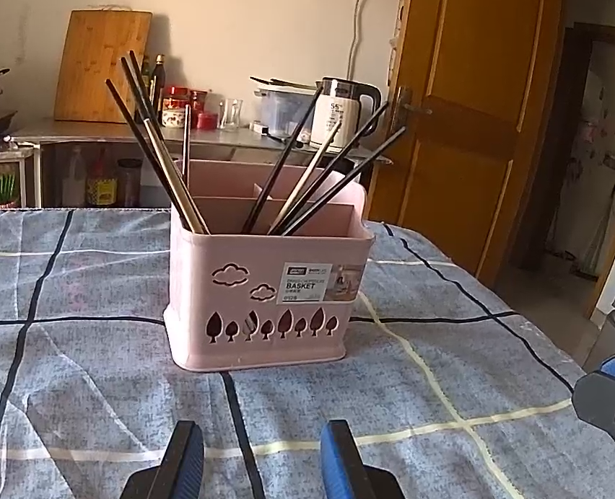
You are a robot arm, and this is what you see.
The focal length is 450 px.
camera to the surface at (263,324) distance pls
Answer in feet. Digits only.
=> 1.1
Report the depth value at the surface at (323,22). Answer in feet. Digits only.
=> 5.4
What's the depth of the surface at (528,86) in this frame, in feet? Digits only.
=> 5.4
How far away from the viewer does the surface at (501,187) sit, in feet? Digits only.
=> 6.0
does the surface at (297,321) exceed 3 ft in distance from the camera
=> No
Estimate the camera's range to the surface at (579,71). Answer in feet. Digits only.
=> 8.9
